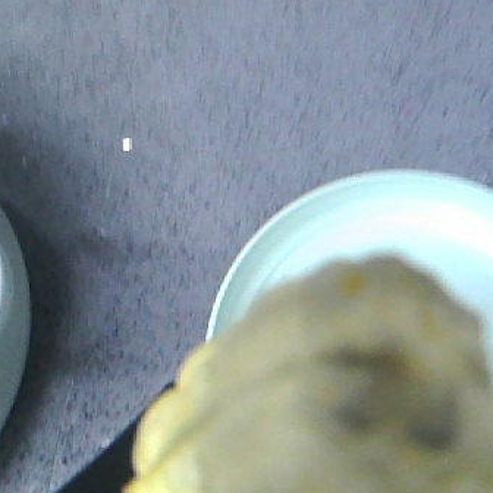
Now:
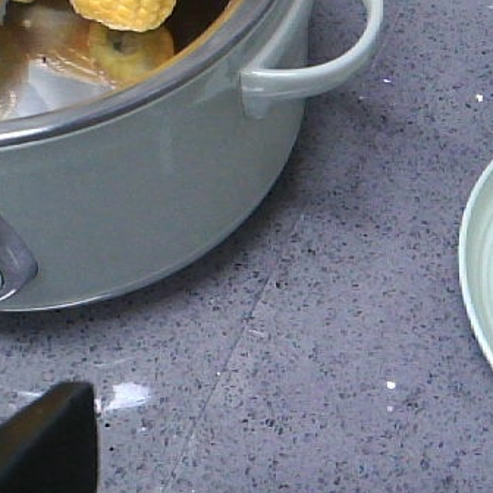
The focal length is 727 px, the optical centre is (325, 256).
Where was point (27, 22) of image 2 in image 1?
out of view
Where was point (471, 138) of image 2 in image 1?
[217, 242]
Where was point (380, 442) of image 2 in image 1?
out of view
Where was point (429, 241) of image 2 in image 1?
hidden
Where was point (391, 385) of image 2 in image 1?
out of view
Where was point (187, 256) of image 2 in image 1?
out of view
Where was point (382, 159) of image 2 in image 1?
[135, 294]
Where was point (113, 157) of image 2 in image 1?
out of view
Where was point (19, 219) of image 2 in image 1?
out of view
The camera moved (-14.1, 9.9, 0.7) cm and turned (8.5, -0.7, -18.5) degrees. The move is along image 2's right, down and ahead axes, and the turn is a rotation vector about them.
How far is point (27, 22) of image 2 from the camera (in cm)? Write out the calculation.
Same point in image 1: out of view, so can't triangulate
Depth by eye ~ 34.9 cm
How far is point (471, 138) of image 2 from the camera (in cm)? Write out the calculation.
Same point in image 1: (217, 242)
Lens distortion: small
Without the rotation = (217, 242) rotated by (-8.5, 0.7, 18.5) degrees = (218, 316)
Parallax in x = 218 - 471 = -253 px
Pixels from centre = 218 - 325 = -107 px
Depth = (focal length * move right - pixels from centre * move ahead) / parallax = (727 * (-14.1) - (-107) * 0.7) / (-253) = (-10250.7 - (-74.9)) / (-253) = -10175.8 / (-253) = 40.2 cm
